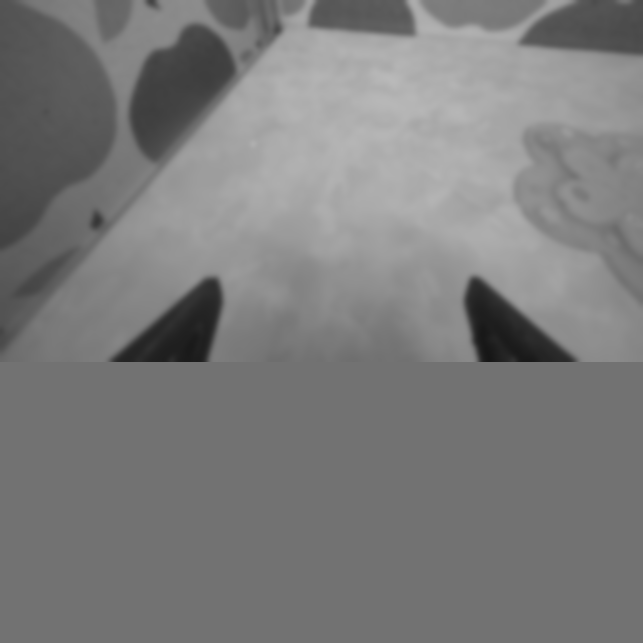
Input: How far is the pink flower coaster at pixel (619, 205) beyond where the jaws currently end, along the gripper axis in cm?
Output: 8.4 cm
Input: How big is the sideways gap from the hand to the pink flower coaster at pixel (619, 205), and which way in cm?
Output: 20.7 cm to the right
